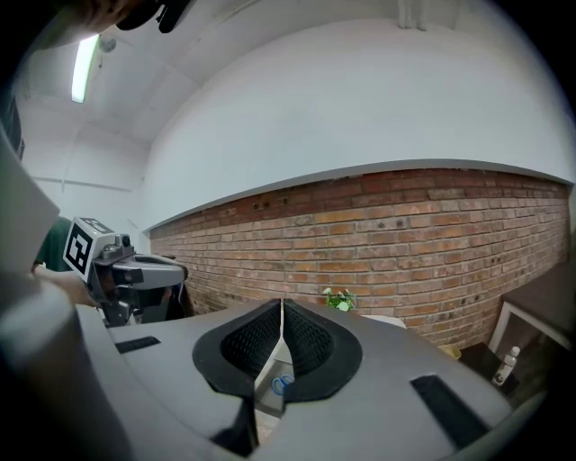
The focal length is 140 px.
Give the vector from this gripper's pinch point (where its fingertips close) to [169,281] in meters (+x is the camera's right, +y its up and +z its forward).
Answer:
(-0.156, -0.018, 0.042)

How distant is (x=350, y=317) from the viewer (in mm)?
72

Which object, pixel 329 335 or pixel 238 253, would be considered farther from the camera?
pixel 238 253

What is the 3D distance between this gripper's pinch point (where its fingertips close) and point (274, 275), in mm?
676

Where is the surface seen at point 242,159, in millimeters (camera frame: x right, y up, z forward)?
(-239, 383, 669)

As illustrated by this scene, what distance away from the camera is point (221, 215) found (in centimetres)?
93.4

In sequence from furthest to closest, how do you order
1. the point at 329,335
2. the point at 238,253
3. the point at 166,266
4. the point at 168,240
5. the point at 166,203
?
1. the point at 168,240
2. the point at 166,203
3. the point at 238,253
4. the point at 166,266
5. the point at 329,335

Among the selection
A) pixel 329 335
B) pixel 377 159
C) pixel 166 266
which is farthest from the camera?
pixel 377 159

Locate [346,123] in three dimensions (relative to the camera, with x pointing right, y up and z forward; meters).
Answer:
(0.248, 0.446, 0.456)

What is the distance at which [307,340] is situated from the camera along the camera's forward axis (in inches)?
2.76

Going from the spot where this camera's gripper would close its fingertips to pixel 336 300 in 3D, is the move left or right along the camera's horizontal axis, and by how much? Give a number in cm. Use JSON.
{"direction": "right", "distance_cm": 21.6}

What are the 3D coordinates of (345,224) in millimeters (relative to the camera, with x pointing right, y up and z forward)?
(269, 27, 597)

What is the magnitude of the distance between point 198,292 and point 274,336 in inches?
54.33

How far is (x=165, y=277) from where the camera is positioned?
14.4cm

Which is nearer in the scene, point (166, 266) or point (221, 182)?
point (166, 266)

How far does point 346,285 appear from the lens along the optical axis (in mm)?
584

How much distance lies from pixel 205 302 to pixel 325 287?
42.41 inches

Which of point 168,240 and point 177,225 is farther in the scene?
point 168,240

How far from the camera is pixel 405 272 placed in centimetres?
47.7

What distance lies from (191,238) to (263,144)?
1056mm

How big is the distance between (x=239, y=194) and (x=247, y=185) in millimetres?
77

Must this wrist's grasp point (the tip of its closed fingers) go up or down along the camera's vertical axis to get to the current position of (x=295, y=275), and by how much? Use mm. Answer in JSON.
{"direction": "down", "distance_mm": 187}

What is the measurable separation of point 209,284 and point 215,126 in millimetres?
1254

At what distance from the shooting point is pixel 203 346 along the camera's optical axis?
43mm

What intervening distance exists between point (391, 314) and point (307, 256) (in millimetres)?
505

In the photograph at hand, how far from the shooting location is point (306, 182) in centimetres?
61.2

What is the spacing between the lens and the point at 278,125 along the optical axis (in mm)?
583
